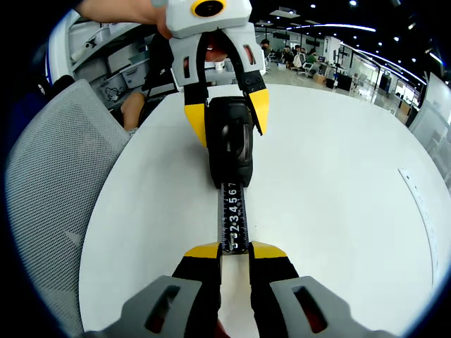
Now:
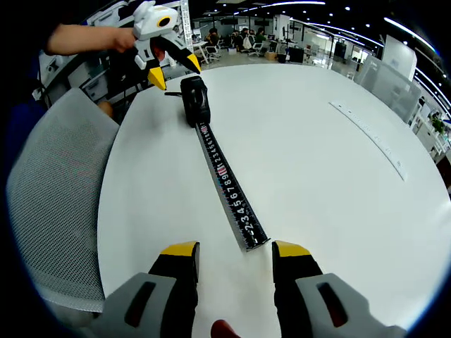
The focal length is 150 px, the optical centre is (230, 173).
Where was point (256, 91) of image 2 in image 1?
[319, 132]
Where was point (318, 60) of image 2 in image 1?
[363, 91]
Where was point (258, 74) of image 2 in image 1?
[319, 103]
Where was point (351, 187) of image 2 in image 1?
out of view
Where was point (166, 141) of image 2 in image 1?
[172, 198]
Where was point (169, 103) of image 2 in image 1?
hidden
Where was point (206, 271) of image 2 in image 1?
out of view
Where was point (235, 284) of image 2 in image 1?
out of view
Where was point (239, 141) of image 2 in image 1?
[286, 241]
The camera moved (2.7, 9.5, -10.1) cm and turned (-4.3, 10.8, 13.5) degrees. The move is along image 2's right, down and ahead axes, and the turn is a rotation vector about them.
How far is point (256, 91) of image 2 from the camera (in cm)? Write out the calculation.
Match in image 1: (319, 132)
Lens distortion: too large to triangulate
Depth ≈ 35.7 cm
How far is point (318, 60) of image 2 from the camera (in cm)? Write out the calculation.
Match in image 1: (363, 91)
Lens distortion: too large to triangulate
Depth ≈ 344.1 cm
